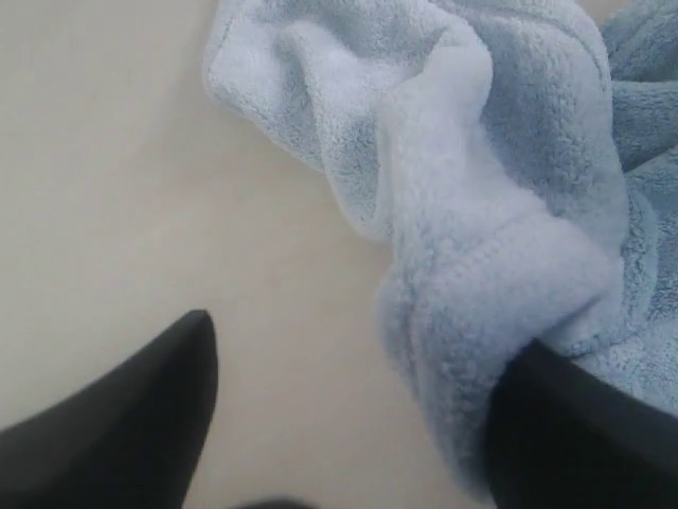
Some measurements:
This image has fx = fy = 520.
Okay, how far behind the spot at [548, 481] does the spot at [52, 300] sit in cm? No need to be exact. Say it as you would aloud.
Thirty-five centimetres.
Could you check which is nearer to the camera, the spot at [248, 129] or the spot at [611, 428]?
The spot at [611, 428].
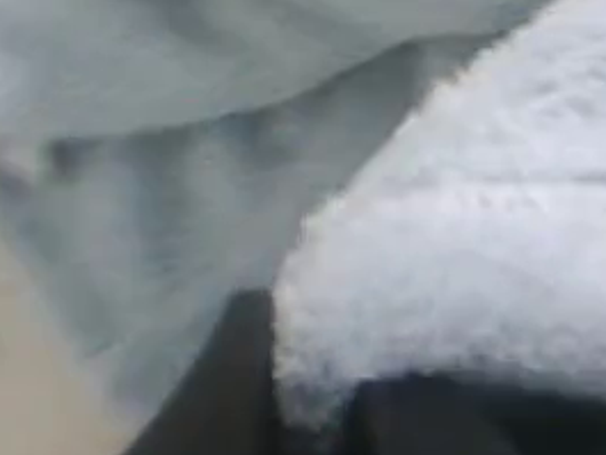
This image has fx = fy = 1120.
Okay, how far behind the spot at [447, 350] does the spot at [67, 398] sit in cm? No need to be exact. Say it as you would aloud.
Seventeen centimetres.
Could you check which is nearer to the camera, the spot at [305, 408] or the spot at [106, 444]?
The spot at [305, 408].
